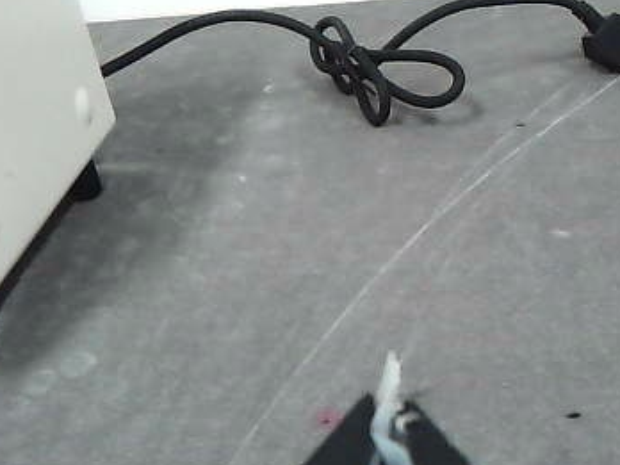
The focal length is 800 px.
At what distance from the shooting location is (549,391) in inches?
11.25

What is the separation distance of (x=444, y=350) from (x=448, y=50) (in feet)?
1.118

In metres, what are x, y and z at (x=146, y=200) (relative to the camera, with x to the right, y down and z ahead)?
(-0.090, -0.018, 0.459)

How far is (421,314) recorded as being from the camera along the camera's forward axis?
0.336 meters

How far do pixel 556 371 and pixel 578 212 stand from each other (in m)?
0.116

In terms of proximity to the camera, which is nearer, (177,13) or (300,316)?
(300,316)

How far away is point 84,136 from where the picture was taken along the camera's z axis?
17.18 inches

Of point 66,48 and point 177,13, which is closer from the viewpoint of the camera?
point 66,48

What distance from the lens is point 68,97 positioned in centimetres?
41.9

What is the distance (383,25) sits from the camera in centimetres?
66.9

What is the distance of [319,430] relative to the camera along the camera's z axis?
28.8 cm

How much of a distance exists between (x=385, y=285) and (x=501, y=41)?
0.313 m

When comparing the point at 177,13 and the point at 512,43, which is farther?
the point at 177,13

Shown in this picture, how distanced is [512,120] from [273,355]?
0.791 feet

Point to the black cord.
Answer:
[375, 68]

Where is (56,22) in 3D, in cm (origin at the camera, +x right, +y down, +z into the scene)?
(-12.2, -10.2, 40.9)

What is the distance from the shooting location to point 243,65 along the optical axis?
24.63 inches

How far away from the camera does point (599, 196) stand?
39.4cm
